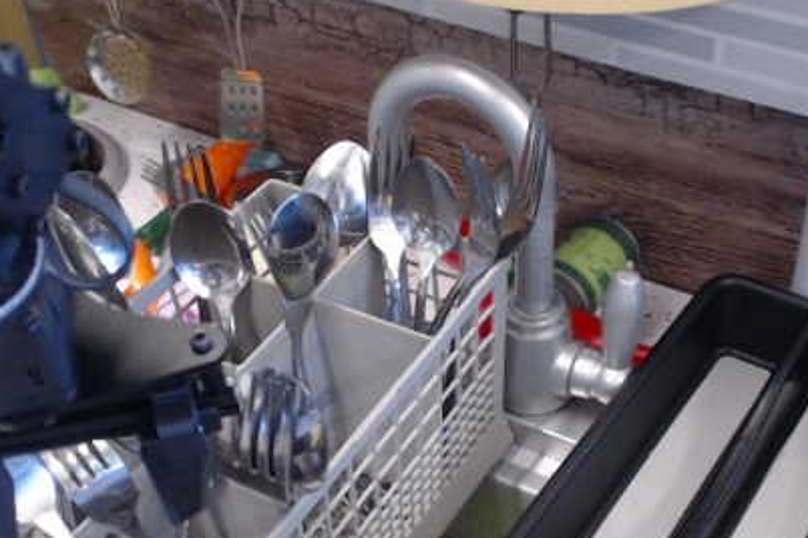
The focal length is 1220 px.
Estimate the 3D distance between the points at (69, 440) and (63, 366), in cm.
3.8
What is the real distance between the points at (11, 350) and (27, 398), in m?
0.019
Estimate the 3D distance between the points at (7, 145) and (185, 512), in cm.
13.8
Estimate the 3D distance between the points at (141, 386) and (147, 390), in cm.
1.0
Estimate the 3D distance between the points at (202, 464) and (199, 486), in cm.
1.2
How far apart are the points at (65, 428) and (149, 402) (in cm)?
2.3
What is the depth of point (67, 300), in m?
0.311
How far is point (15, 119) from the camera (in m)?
0.241
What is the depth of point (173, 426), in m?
0.315
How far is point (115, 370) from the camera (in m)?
0.305
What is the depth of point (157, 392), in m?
0.315
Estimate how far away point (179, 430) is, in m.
0.315
